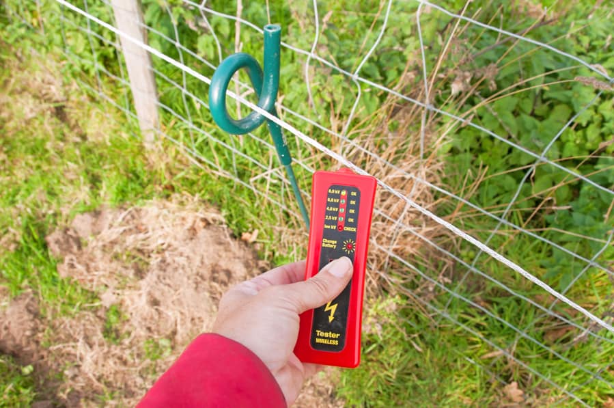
I want to know how far the red fence tester is from the camera.
(A) 123.0 cm
(B) 231.7 cm
(C) 436.4 cm
(D) 65.3 cm
Answer: D
is the spot at pixel column 92, row 204 closer than 70 cm to the camera
(A) No
(B) Yes
Answer: A
Where along the depth axis is the spot at pixel column 67, row 314, counting from the camera?
(A) 89.3 cm
(B) 185.6 cm
(C) 802.2 cm
(D) 385.8 cm
Answer: A
What's the distance between the spot at pixel column 92, row 204 and the red fence tester at column 330, row 245?
(A) 21.8 cm
(B) 206.4 cm
(C) 97.6 cm
(D) 46.1 cm
Answer: D
What's the depth to the spot at pixel column 599, row 140?
(A) 174.7 cm
(B) 355.5 cm
(C) 85.9 cm
(D) 42.2 cm
Answer: C
